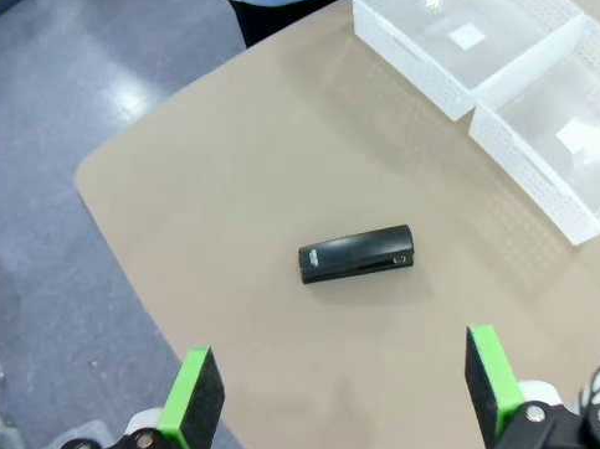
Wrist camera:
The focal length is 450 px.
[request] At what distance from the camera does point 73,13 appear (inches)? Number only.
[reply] 78.2
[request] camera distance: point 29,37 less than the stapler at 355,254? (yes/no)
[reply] No.
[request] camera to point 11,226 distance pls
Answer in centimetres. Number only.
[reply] 153.5
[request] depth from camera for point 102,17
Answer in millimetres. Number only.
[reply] 1945
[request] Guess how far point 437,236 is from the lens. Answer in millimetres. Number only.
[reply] 483
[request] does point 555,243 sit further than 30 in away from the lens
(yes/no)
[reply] No.
